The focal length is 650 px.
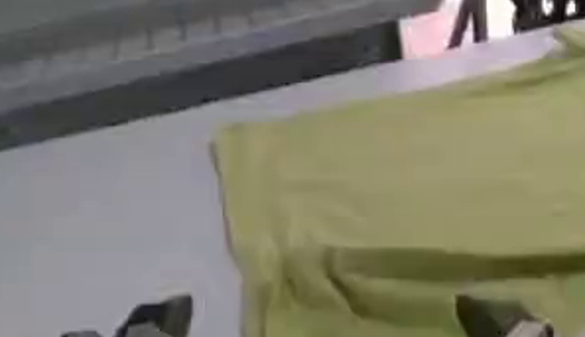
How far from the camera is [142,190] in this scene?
1.433 feet

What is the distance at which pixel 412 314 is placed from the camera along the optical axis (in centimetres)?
28.2

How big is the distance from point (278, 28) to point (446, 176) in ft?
2.227

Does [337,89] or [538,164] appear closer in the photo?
[538,164]

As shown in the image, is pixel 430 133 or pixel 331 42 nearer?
pixel 430 133

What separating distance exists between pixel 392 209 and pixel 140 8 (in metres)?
1.041

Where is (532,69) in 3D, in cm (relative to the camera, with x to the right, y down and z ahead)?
(18.4, -7.6, 49.6)

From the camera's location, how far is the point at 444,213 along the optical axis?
34.8cm

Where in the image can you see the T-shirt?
(582, 182)

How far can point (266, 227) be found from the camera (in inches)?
14.38

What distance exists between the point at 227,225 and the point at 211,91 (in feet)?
3.356

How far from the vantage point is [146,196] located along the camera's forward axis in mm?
427

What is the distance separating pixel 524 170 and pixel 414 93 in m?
0.144

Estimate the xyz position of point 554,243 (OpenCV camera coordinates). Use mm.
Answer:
(124, 35, 309)

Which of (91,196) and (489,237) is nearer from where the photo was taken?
(489,237)

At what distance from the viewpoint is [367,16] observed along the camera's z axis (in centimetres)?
102.9

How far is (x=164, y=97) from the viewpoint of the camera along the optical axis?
1.357 m

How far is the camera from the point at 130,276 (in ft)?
1.135
